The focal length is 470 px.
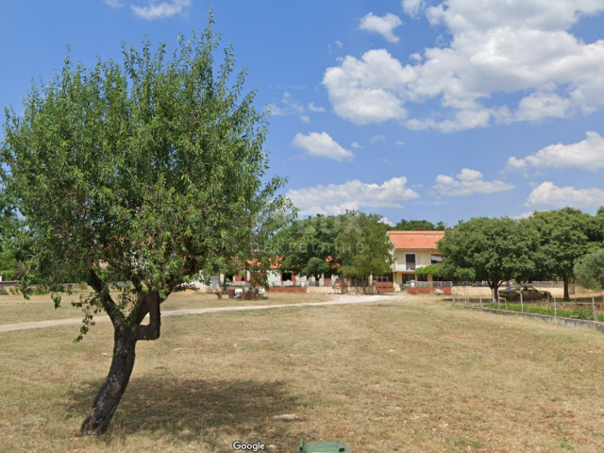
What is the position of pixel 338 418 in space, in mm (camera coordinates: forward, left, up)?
(9780, -756, -3994)

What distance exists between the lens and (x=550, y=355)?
1692 cm

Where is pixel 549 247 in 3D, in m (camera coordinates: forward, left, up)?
(38.51, -20.39, -1.75)

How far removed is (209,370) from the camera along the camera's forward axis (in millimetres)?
14355

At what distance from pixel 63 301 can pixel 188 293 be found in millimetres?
18071

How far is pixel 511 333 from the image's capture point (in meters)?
21.2

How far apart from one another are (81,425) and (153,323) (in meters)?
2.21

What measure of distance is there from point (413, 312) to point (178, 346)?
16918 mm

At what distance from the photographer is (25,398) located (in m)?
10.8

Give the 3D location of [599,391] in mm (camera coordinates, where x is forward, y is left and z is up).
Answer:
(12459, -7941, -4392)

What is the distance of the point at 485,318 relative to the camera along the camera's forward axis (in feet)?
88.5

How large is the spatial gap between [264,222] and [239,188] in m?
0.98

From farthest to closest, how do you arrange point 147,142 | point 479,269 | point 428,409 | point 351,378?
point 479,269, point 351,378, point 428,409, point 147,142

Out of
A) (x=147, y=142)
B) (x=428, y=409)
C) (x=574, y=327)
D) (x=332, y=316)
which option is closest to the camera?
(x=147, y=142)

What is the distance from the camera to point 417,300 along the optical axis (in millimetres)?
44059

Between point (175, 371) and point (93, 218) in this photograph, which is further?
point (175, 371)

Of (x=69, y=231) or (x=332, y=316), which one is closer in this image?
(x=69, y=231)

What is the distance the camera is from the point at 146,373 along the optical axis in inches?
543

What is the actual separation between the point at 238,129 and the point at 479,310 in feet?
88.7

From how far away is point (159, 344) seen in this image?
18.3 meters

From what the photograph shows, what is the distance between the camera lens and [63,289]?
8403 millimetres

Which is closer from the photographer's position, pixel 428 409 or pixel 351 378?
pixel 428 409

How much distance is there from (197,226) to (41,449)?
176 inches
